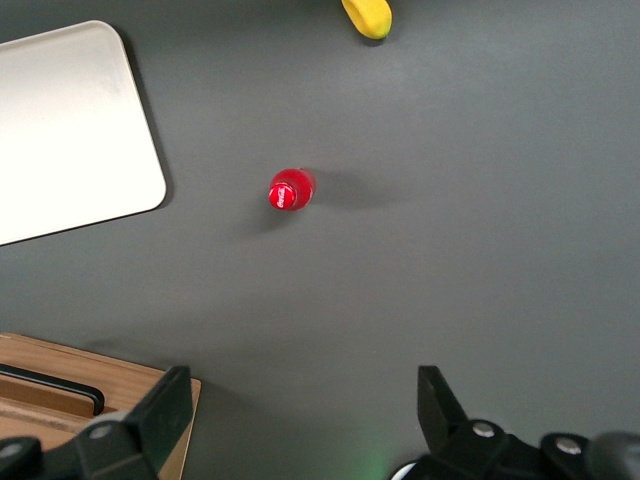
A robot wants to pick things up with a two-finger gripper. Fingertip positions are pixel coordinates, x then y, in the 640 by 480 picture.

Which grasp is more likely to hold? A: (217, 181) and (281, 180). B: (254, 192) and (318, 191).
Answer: B

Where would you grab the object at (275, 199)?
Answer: [[274, 169], [306, 213]]

